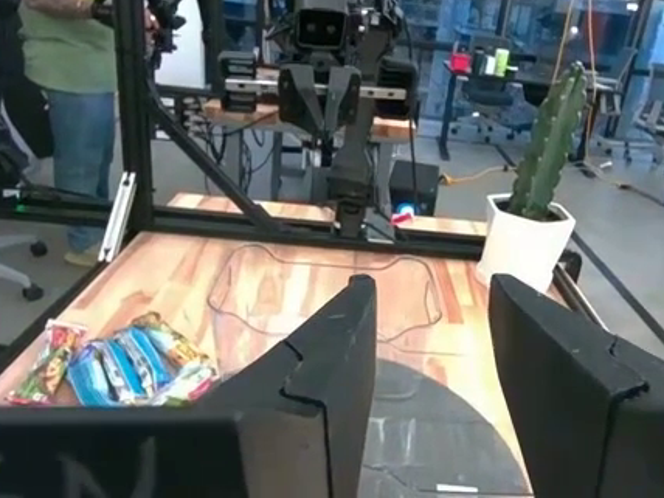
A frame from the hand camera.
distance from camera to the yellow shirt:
1.78 m
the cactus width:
0.06 m
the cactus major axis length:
0.24 m
